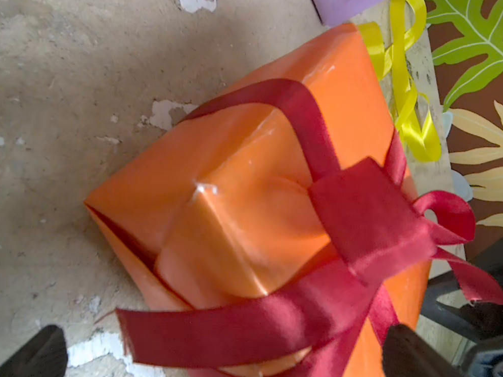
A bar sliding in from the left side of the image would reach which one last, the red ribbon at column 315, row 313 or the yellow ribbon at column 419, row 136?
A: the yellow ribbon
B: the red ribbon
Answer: A
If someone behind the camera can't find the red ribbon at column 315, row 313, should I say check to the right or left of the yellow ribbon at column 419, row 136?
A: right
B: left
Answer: B
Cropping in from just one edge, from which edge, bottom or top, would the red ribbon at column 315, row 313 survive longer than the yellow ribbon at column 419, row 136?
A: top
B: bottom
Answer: A
